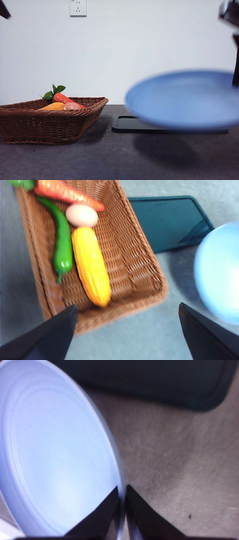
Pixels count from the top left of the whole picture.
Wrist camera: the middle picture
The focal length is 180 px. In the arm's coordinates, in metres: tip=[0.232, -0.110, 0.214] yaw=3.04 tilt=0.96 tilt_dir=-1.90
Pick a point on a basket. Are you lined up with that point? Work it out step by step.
Basket: at (137, 273)
Spot straight below the gripper: (91, 349)
Gap right in the image ≈ 0.069 m
Gap up in the image ≈ 0.130 m
Image right, in the arm's axes = (cos(yaw), sin(yaw)) = (cos(3.04), sin(3.04)) = (-0.995, 0.101)
Image up, in the arm's axes = (-sin(yaw), cos(yaw)) = (-0.101, -0.995)
Move = gap right × image right + gap up × image up = 0.069 × (-0.995, 0.101) + 0.130 × (-0.101, -0.995) = (-0.082, -0.122) m
Target = tip + move = (0.232, -0.110) + (-0.082, -0.122) = (0.150, -0.232) m
Length of the move = √((-0.082)² + (-0.122)²) = 0.147 m
Lined up (within 0.02 m)? 0.147 ≥ 0.02, so no
